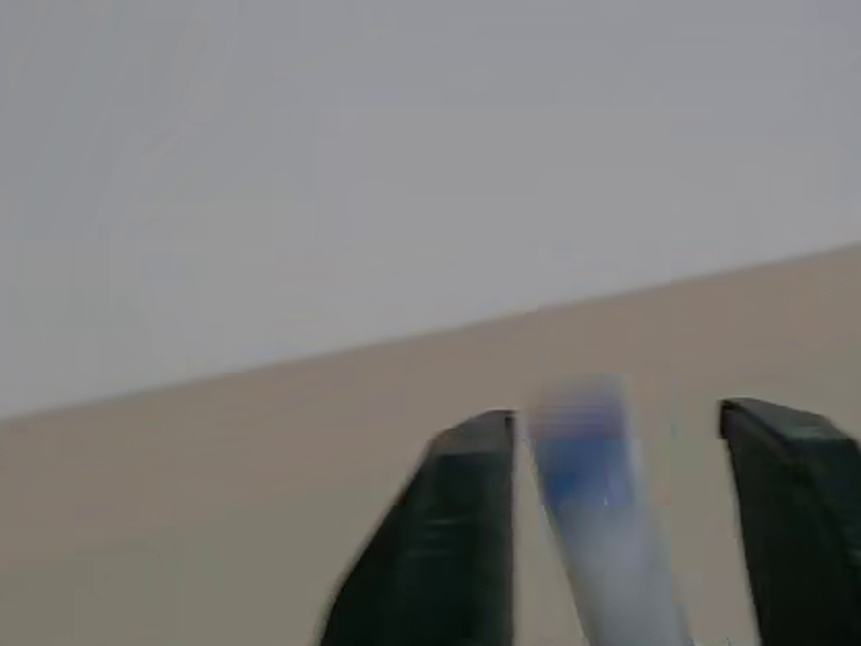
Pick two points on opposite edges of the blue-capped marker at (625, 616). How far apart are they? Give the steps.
Actual size ≈ 1.5 cm
Edge pixels: (584, 629), (676, 602)
Apparent size = √((676 - 584)² + (629 - 602)²) = 96 px
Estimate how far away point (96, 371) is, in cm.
54.0
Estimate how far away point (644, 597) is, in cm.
11.7
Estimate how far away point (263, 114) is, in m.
0.535
